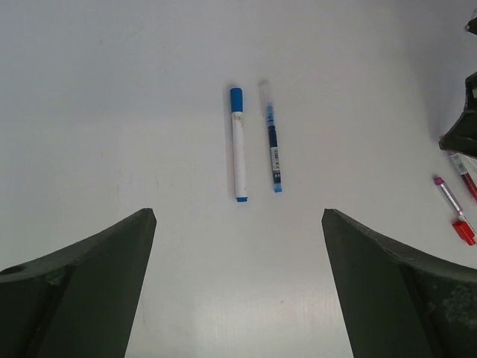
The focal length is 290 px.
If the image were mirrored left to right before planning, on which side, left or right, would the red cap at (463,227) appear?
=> left
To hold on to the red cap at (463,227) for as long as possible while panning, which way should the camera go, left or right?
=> right
